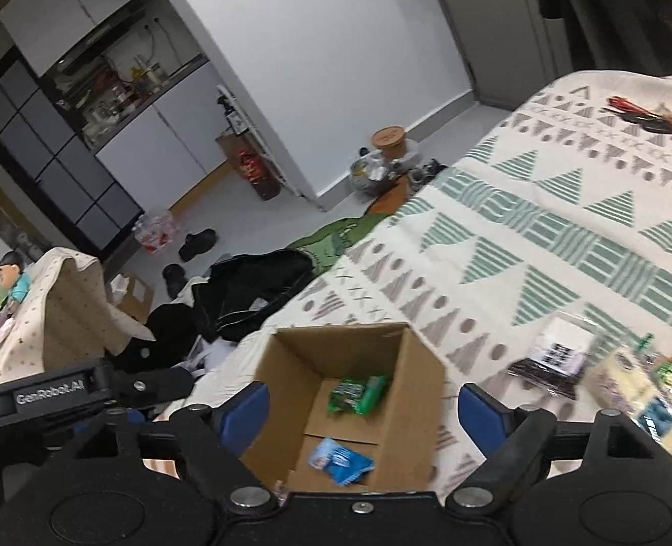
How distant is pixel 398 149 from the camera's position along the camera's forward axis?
136.6cm

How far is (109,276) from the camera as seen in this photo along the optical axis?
2.48 m

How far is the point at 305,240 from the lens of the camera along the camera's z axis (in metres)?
1.45

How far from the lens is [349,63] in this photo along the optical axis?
1284 mm

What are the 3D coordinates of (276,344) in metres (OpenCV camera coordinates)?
(-0.061, 0.072, 0.375)

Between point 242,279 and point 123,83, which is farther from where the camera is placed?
point 123,83

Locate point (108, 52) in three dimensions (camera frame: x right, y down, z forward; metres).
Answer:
(-1.663, -1.613, 2.030)

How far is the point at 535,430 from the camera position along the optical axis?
0.07 meters

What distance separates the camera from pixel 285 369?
1.248 feet

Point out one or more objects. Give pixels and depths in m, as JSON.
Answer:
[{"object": "blue snack packet", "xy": [339, 461], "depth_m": 0.310}, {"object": "dark packet", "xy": [555, 358], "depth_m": 0.275}, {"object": "green snack packet", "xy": [357, 395], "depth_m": 0.347}, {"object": "open cardboard box", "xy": [421, 383], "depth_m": 0.285}]

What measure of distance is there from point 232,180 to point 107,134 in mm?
919

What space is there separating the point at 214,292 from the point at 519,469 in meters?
1.12

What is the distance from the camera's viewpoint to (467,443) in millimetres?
291

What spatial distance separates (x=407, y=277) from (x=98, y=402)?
0.37 meters

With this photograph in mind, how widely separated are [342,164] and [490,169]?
103.0 cm

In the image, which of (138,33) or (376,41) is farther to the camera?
(138,33)

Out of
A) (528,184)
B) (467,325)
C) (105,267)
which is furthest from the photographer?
(105,267)

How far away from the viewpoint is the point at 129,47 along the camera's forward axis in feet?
6.87
